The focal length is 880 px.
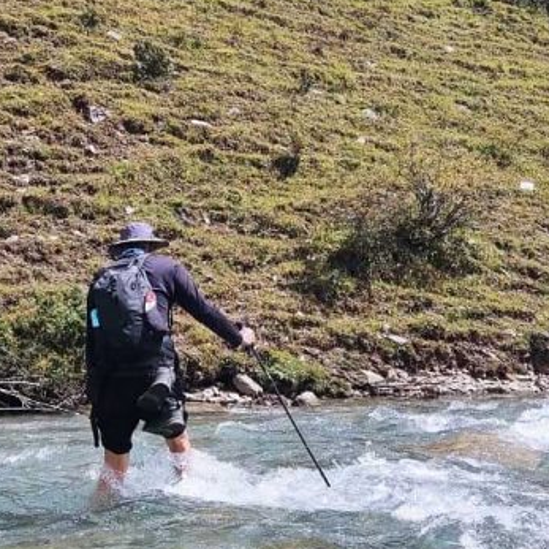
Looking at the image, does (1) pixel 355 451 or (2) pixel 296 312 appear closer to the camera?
(1) pixel 355 451

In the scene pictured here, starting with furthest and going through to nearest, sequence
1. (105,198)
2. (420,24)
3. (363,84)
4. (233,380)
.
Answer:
(420,24)
(363,84)
(105,198)
(233,380)

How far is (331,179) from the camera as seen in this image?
2040cm

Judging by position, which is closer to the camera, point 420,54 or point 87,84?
point 87,84

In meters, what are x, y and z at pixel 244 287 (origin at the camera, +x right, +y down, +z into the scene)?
(-0.52, 0.22, 15.42)

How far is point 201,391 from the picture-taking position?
12723 millimetres

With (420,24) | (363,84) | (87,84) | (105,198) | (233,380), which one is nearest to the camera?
(233,380)

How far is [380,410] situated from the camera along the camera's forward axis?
1211 cm

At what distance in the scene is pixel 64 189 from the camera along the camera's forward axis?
55.9 ft

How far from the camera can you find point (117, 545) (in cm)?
628

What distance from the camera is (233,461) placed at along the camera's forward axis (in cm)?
900

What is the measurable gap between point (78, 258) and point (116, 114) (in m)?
6.39

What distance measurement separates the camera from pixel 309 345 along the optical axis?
14.3 meters

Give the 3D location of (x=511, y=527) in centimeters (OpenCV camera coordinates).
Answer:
(176, 188, 652)

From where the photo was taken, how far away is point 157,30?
1004 inches

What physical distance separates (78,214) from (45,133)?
10.7ft

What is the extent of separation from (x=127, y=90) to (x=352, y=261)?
27.2 ft

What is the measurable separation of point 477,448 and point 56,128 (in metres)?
12.9

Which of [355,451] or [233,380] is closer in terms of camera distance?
[355,451]

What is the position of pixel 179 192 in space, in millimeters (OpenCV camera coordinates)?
(-1960, -1708, 18272)

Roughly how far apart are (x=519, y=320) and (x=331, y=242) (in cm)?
387

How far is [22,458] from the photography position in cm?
902

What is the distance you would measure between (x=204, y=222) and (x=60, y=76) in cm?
658
